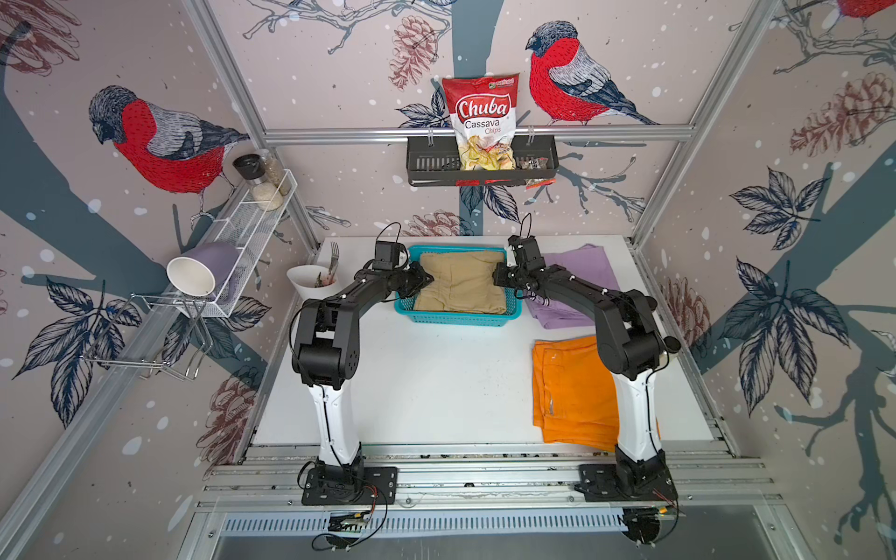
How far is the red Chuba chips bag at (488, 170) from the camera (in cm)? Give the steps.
Opposite edges: (463, 171), (514, 170)
Actual span ≈ 13.4 cm
Span in the image = √((514 - 463)² + (171 - 170)²) = 51 px
Focal length ≈ 340 px
Depth = focal length × actual span / span in the image = 340 × 13.4 / 51 = 89.3 cm
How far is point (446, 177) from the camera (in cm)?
92.0
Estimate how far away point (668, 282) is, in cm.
110.3
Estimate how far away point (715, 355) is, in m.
0.91
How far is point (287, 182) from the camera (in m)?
0.90
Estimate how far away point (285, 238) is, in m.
1.11
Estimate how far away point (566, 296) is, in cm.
70.5
